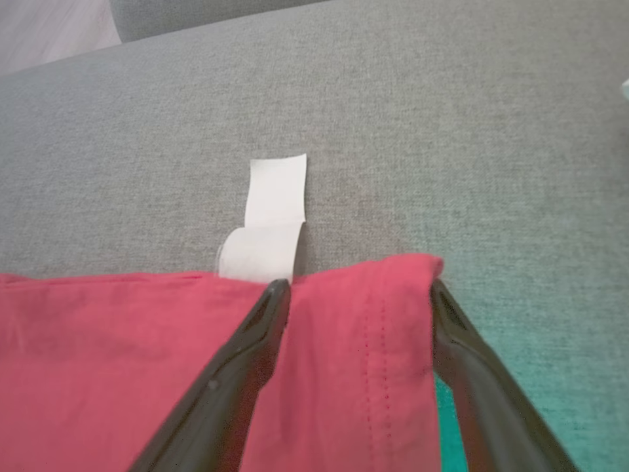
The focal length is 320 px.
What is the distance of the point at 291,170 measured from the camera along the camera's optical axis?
0.143 meters

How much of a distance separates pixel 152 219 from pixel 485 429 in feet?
0.482

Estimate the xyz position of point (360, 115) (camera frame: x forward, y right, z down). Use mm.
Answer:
(150, 21, -55)

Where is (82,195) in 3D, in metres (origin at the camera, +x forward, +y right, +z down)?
(0.171, -0.113, -0.019)

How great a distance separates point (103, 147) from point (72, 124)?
41 mm

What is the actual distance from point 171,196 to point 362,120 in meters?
0.093

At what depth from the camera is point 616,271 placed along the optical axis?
93 millimetres

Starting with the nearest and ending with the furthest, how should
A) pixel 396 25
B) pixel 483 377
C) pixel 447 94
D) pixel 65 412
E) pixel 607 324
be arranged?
pixel 483 377, pixel 607 324, pixel 65 412, pixel 447 94, pixel 396 25

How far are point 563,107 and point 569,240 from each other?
6.2 centimetres

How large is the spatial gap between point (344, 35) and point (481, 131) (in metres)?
0.102

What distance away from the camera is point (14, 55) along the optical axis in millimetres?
1193

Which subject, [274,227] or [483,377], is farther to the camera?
[274,227]

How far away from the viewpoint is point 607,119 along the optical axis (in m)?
0.118

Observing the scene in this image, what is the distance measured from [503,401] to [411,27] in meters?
0.188

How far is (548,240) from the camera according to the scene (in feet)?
0.339

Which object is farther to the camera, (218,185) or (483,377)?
(218,185)

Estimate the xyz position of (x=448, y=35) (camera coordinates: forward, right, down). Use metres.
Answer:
(0.165, 0.069, -0.103)

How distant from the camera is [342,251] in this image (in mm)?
120

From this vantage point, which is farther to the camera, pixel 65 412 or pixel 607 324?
pixel 65 412

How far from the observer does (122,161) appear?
0.175m

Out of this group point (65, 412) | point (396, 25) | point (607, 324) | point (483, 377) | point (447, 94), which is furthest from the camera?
point (396, 25)

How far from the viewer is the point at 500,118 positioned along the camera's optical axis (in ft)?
0.429

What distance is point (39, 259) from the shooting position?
0.158 m
